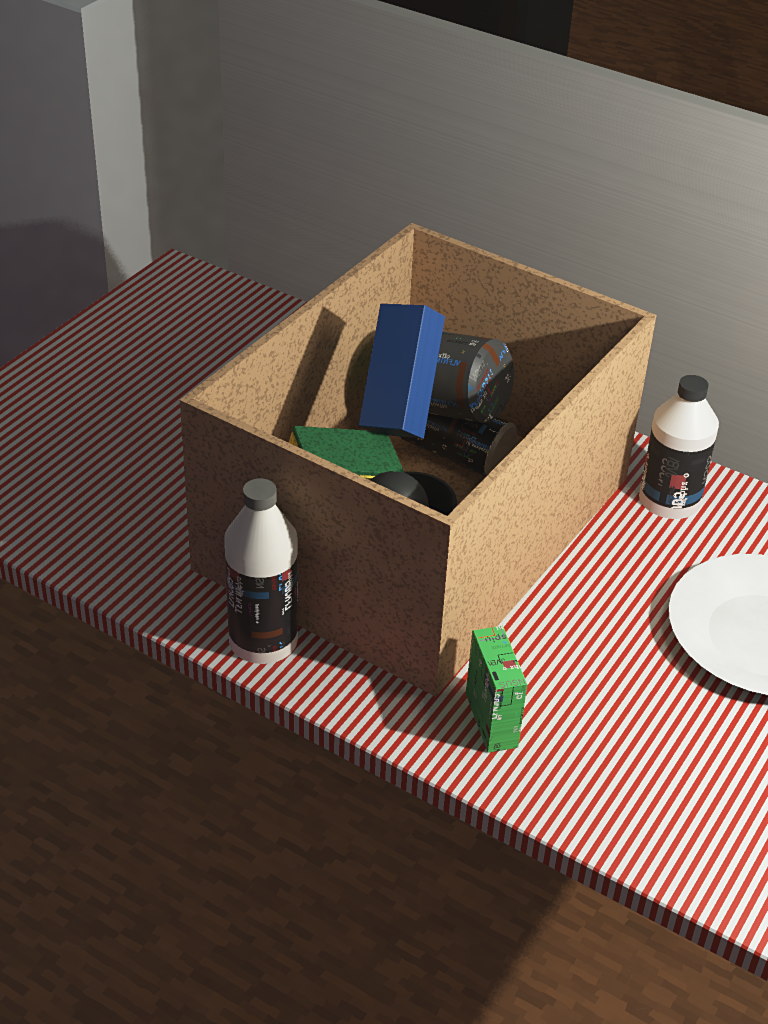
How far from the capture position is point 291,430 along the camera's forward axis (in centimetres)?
163.8

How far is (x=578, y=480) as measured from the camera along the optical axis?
158.1 centimetres

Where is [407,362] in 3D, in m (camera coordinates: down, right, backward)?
(-0.146, 0.023, -1.507)

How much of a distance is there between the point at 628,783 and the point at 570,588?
0.835ft

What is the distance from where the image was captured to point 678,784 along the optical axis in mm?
1403

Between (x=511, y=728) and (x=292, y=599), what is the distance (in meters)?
0.24

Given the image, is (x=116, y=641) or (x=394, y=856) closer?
(x=394, y=856)

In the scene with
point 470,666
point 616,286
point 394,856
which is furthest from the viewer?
point 394,856

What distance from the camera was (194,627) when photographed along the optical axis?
60.23 inches

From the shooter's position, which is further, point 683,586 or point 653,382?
point 653,382

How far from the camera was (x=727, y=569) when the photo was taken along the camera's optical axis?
1596 mm

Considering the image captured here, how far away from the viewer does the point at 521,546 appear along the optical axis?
1510mm

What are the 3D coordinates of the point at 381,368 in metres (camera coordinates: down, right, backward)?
(-0.142, -0.002, -1.522)

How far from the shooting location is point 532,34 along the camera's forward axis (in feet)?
13.25

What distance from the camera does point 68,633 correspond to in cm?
273.6

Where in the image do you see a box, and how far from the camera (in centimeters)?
[495,689], 136.5 centimeters

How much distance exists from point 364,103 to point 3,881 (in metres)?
1.28

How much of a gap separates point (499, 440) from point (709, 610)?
29.2 centimetres
